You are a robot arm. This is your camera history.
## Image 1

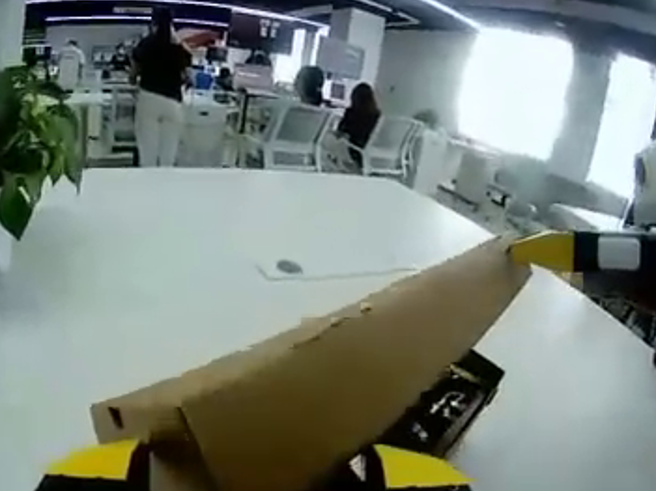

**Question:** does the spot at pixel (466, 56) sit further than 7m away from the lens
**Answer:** nope

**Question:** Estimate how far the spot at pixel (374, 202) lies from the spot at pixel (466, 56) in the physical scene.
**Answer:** 4.7m

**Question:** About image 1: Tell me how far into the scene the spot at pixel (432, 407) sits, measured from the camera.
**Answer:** 0.3m

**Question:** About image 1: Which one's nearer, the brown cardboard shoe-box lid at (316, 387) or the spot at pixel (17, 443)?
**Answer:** the brown cardboard shoe-box lid at (316, 387)

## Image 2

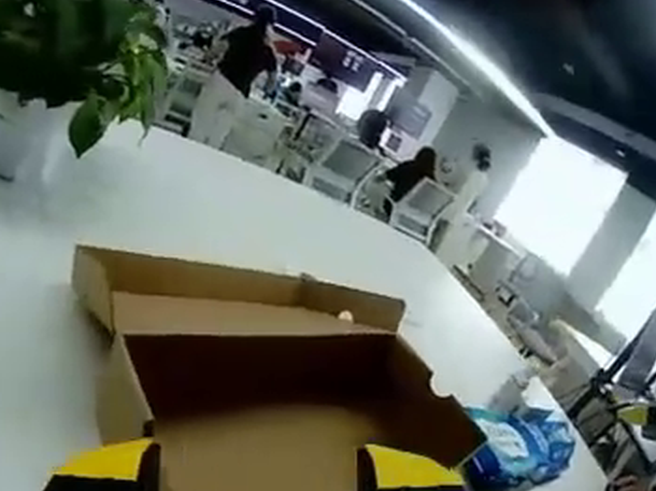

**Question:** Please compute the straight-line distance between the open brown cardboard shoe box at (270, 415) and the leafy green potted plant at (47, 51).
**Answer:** 0.4m

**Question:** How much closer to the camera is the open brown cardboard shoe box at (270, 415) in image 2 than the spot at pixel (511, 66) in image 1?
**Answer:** 3.8m

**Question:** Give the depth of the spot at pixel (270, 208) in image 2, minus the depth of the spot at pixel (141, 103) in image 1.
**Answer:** -1.5m

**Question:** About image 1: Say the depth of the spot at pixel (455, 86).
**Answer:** 4.8m

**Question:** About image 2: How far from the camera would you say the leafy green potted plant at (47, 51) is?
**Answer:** 0.3m

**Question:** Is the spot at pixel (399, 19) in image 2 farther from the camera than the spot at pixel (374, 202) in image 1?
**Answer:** yep

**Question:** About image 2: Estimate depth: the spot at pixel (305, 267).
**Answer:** 0.7m

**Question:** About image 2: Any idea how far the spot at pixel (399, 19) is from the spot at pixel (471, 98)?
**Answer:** 1.9m

